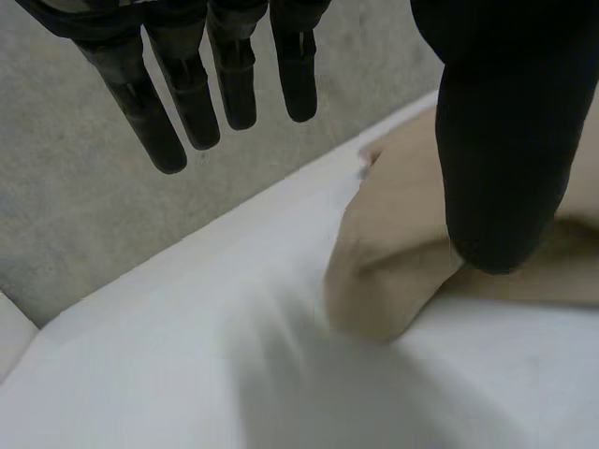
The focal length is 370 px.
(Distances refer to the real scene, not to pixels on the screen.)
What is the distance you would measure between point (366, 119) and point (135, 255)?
1.507 feet

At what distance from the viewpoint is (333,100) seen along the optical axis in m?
0.632

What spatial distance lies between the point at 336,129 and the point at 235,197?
21.4 cm

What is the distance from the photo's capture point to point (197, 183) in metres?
0.595

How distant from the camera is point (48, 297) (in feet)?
1.859

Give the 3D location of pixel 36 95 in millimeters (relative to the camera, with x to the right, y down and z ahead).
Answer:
(-362, -181, 500)

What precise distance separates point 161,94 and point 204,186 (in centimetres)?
15.2

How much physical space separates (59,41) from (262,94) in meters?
0.286

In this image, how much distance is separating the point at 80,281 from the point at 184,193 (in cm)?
21.4

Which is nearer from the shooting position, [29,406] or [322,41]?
[29,406]

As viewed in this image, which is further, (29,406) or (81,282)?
(81,282)

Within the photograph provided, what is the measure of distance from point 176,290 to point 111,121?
28.2cm

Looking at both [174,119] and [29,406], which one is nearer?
[29,406]

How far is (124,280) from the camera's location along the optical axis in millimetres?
567

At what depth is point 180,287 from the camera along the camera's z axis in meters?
0.442

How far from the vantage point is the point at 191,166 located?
58.6 centimetres

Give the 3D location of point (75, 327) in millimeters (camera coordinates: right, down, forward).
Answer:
(-302, 135, 488)

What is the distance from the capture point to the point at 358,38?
0.619 meters

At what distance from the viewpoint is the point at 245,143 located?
604 mm

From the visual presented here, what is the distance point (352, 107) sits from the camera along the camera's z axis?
0.646 meters

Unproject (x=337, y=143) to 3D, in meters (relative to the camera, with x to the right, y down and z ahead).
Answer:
(0.066, -0.149, 0.653)
